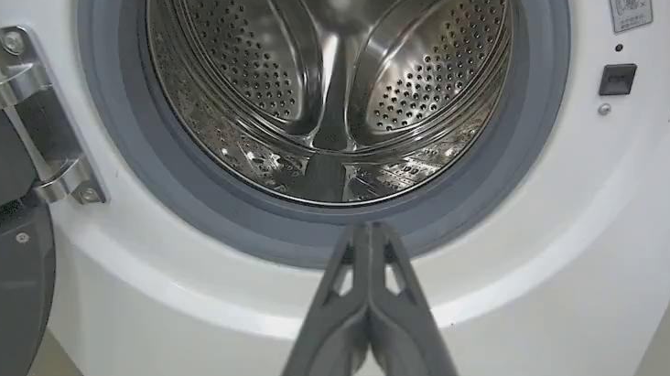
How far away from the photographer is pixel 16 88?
0.318m

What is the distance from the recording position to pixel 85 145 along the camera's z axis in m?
0.369

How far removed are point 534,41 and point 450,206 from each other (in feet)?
0.491

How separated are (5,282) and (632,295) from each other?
0.516 metres

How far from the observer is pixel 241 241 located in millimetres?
413

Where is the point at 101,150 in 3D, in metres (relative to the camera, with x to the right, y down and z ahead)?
(-0.184, -0.029, 0.372)

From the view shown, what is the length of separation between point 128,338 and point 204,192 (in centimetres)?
18.2

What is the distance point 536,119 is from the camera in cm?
32.3

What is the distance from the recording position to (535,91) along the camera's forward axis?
1.026 ft

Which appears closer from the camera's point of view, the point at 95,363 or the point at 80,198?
the point at 80,198

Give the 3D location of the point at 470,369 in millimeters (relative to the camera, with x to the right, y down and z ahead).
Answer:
(144, 195, 460)

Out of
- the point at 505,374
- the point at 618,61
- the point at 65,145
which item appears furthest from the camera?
the point at 505,374

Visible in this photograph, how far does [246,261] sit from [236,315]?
0.064 m

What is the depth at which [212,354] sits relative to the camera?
1.549 ft

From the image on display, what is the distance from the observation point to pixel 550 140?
1.103 feet

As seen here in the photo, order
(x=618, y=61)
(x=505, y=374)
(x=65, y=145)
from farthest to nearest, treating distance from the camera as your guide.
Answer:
1. (x=505, y=374)
2. (x=65, y=145)
3. (x=618, y=61)

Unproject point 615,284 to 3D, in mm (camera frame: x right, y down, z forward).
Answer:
(256, 89, 383)

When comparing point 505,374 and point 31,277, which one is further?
point 505,374

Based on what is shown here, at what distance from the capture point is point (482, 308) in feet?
1.356

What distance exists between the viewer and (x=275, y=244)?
16.27 inches

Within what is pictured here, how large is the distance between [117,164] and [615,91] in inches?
15.22

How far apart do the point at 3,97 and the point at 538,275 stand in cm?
42.9

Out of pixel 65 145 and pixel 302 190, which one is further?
pixel 302 190
